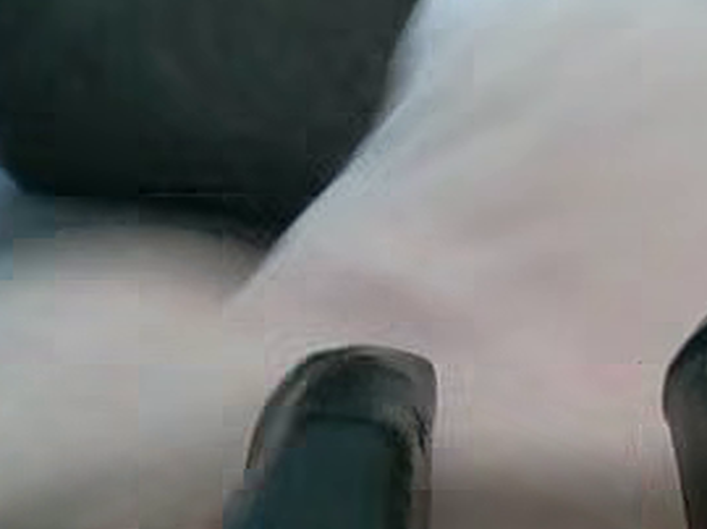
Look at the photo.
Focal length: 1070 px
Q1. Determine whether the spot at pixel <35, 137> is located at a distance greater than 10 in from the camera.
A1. Yes.

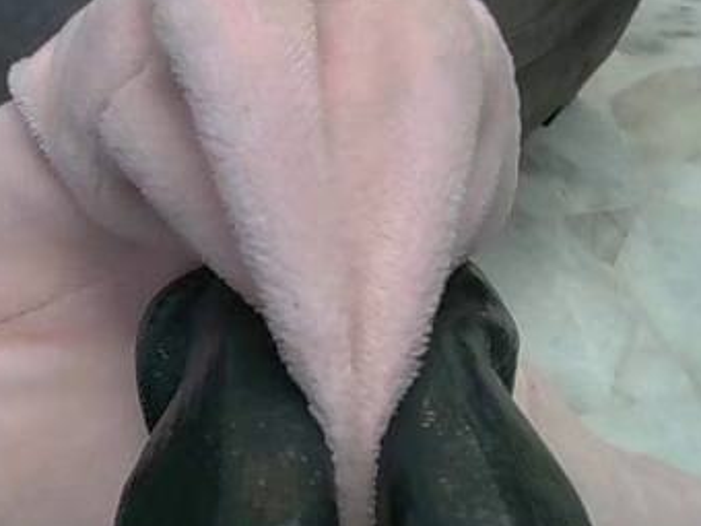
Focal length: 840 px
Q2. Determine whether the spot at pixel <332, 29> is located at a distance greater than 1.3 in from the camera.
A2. Yes.

